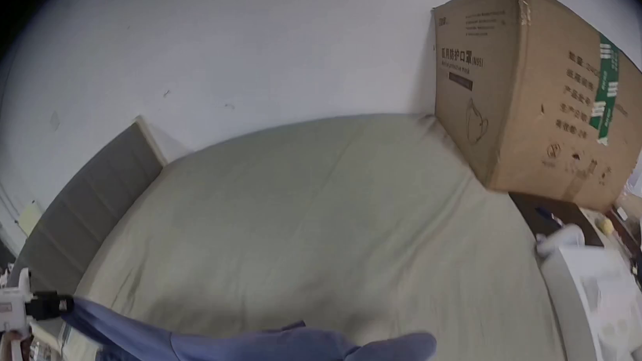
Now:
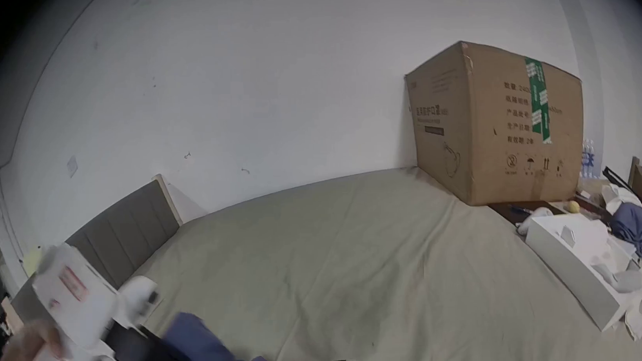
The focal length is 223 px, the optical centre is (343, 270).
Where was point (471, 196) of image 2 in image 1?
[492, 177]
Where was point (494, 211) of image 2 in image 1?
[514, 207]
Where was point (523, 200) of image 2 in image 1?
[552, 198]
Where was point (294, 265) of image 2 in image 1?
[250, 251]
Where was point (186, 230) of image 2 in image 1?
[167, 174]
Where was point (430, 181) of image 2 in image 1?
[445, 141]
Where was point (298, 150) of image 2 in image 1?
[291, 83]
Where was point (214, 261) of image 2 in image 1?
[179, 226]
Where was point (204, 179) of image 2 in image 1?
[187, 116]
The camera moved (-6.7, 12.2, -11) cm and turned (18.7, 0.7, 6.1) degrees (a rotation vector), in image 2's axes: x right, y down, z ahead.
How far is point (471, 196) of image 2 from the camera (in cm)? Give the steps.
In image 1: (492, 177)
Lens distortion: too large to triangulate
Estimated depth ≈ 57.9 cm
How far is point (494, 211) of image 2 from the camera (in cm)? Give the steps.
In image 1: (514, 207)
Lens distortion: too large to triangulate
Estimated depth ≈ 53.5 cm
